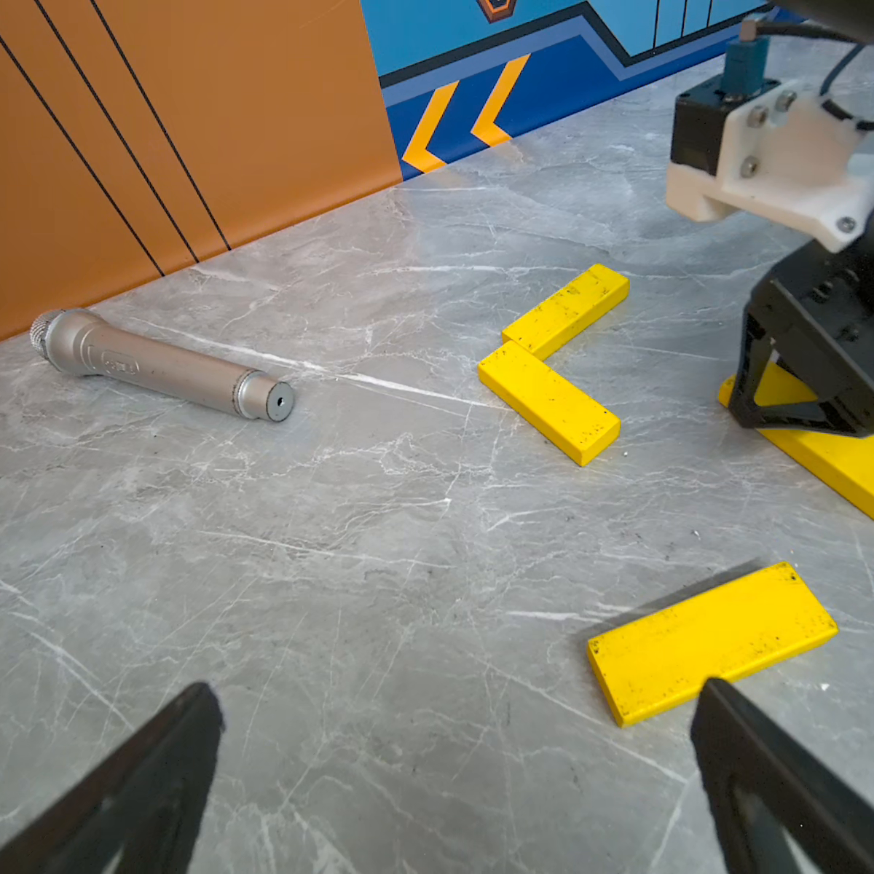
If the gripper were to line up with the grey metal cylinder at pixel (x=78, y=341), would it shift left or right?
Left.
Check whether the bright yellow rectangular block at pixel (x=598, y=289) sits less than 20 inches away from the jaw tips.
Yes.
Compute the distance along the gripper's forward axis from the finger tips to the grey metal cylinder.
11.4 inches.
